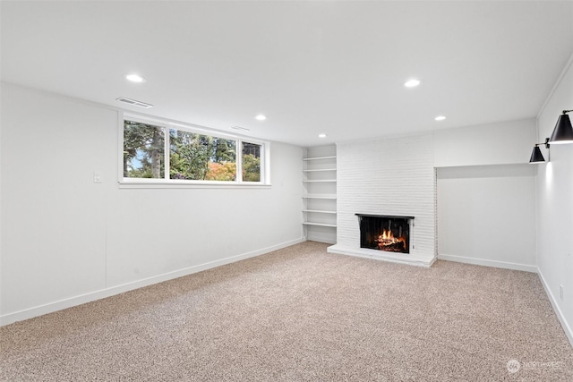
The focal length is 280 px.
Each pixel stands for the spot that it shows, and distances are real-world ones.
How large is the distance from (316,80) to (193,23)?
1.28 meters

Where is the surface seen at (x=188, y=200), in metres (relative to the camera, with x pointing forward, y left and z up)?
(4.48, 1.56, -0.16)

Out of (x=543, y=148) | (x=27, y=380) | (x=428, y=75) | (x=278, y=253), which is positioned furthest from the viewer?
(x=278, y=253)

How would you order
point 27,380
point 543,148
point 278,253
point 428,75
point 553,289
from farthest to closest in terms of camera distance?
point 278,253, point 543,148, point 553,289, point 428,75, point 27,380

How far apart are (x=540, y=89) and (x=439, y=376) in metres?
3.05

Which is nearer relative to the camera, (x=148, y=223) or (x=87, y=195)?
(x=87, y=195)

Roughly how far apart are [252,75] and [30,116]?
2380mm

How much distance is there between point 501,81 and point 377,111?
1347 mm

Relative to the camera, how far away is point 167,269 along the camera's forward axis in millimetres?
4180

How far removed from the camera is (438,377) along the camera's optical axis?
196 cm

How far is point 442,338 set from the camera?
2473 mm

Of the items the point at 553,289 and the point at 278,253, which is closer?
the point at 553,289

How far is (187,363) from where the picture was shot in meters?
2.14

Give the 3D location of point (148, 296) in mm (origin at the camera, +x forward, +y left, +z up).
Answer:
(3518, 1730, -1321)

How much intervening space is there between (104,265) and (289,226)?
3.85m

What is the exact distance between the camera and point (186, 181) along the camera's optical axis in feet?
14.7

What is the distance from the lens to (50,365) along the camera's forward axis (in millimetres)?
2131

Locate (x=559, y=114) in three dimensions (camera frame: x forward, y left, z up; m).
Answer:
(2.75, -2.66, 0.74)

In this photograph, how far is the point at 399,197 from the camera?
5484 millimetres

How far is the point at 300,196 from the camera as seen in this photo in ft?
22.6

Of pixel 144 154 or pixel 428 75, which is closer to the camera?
pixel 428 75

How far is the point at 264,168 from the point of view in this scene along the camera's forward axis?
19.8 ft

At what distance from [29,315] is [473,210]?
6.27m
